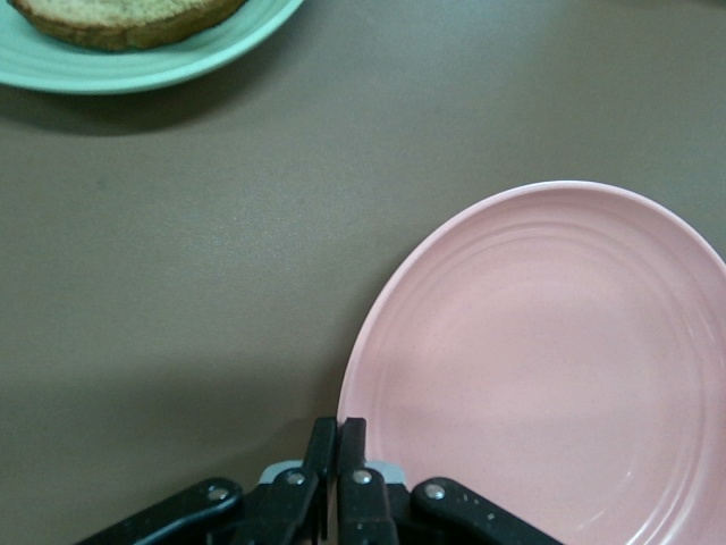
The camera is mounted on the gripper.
range to the spot at pixel (84,526) (mm) = 157
the spot at pixel (132,288) camera distance (mm) = 165
depth of the spot at pixel (74,368) (mm) = 159
